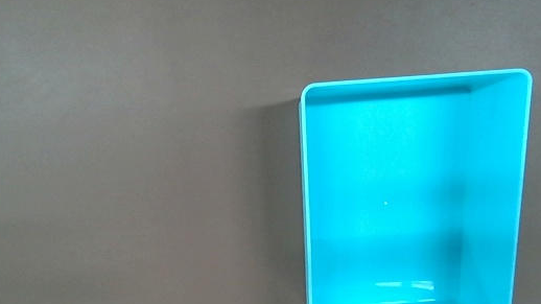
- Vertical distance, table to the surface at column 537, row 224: 0 cm.
